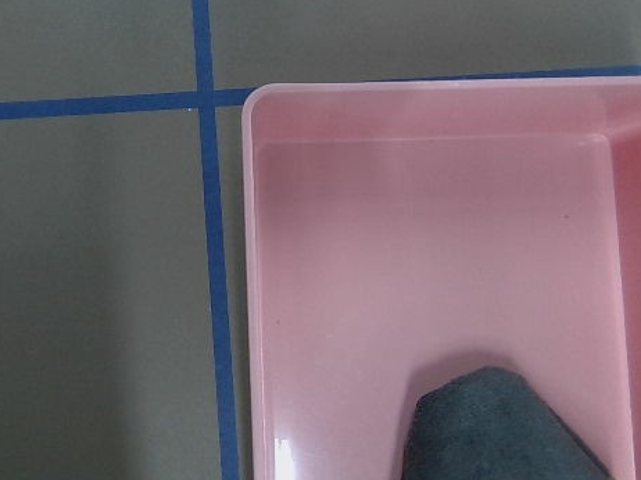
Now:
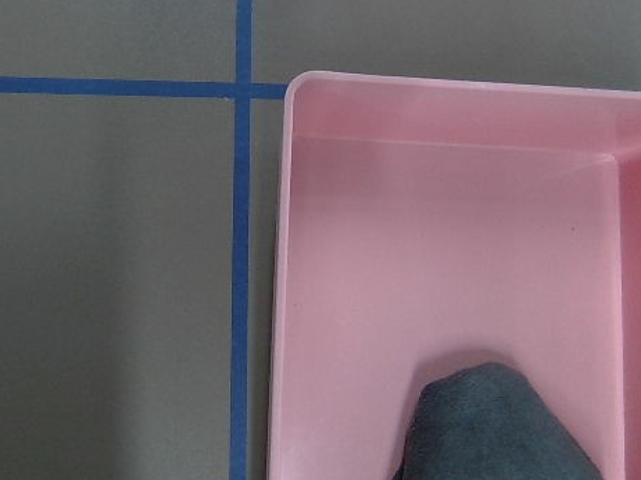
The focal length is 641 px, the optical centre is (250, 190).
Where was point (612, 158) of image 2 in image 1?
[604, 138]
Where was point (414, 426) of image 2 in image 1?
[411, 440]
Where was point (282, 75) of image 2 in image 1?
[246, 80]
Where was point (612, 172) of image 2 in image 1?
[604, 152]
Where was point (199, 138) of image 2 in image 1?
[163, 153]
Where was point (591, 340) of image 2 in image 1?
[593, 333]
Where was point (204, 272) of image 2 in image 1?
[180, 295]
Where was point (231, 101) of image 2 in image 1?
[194, 112]
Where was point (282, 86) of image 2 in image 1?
[245, 93]
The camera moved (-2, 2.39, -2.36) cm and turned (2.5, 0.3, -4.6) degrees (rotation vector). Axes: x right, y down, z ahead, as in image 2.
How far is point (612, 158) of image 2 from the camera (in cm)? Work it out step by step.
Same point in image 1: (604, 138)
Lens distortion: small
Corrected for the turn = (604, 138) rotated by (-2.5, -0.3, 4.6) degrees = (601, 194)
Disparity in y = 194 − 158 = 36 px
Pixels from centre = 194 − 190 = 4 px
Depth = (focal length × move down − pixels from centre × move ahead) / disparity = (641 × 2.39 − 4 × (-2.36)) / 36 = (1531.99 − (-9.44)) / 36 = 1541.43 / 36 = 42.8 cm
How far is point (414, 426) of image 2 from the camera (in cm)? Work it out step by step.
Same point in image 1: (411, 440)
Lens distortion: small
Corrected for the turn = (411, 440) rotated by (-2.5, -0.3, 4.6) degrees = (388, 485)
Disparity in y = 485 − 426 = 59 px
Pixels from centre = 485 − 190 = 295 px
Depth = (focal length × move down − pixels from centre × move ahead) / disparity = (641 × 2.39 − 295 × (-2.36)) / 59 = (1531.99 − (-696.2)) / 59 = 2228.19 / 59 = 37.8 cm
